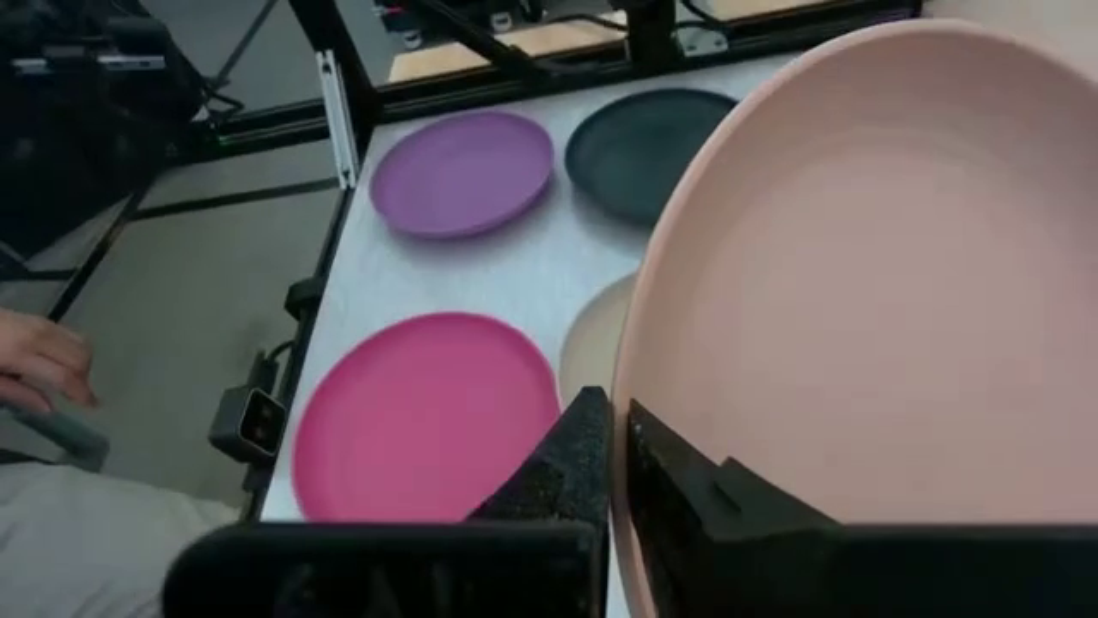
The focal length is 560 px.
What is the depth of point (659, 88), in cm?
62.8
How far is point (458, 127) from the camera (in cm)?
62.4
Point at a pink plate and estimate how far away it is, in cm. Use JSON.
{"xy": [433, 411], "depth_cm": 42.2}
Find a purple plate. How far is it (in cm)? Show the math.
Pixel: (464, 174)
Edge pixels: (374, 205), (551, 145)
Apparent size = sqrt((551 - 374)**2 + (205 - 145)**2) = 187 px
Real size ~ 19.0 cm
Depth = focal length * real size / apparent size = 560 * 19.0 / 187 = 56.9 cm
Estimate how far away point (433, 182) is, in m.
0.591
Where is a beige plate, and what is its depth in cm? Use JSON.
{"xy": [860, 340], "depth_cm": 13.4}
